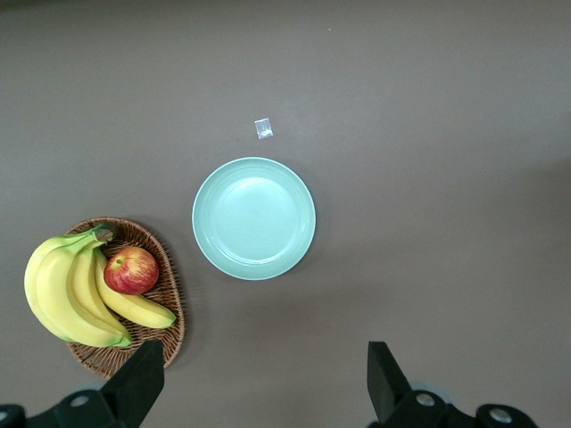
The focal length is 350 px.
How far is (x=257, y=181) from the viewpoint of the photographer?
1.849ft

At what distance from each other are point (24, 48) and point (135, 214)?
0.32m

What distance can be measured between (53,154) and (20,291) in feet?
0.81

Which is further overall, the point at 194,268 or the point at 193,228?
the point at 194,268

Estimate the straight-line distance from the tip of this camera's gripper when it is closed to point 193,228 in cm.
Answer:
41.5

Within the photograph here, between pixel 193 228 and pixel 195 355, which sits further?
pixel 195 355

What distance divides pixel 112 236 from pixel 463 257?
563 mm

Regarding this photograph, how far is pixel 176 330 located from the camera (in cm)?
56.8

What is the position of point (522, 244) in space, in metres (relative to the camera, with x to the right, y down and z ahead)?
(0.392, 0.045, 0.573)

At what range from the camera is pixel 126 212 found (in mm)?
581

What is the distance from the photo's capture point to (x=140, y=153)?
570mm

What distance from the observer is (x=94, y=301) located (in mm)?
518

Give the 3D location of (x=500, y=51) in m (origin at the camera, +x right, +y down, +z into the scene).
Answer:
(0.335, -0.264, 0.541)

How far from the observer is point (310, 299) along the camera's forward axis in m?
0.59

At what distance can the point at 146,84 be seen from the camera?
55.8 centimetres

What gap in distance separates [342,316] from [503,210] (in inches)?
12.62

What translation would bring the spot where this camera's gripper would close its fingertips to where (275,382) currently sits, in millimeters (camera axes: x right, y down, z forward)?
(-13, 227, 441)

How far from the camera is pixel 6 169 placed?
0.58 m

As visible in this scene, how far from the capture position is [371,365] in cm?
14.3

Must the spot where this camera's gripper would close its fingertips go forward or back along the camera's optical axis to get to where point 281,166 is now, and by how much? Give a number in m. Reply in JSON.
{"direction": "forward", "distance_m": 0.386}

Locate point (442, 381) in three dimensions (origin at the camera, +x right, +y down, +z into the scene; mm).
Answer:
(268, 285, 598)

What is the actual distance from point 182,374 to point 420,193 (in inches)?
20.27

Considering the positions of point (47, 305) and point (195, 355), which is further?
point (195, 355)

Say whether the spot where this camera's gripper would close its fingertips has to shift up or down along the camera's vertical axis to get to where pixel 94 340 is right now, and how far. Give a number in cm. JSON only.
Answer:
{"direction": "down", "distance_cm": 11.6}

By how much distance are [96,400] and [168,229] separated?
50.1cm
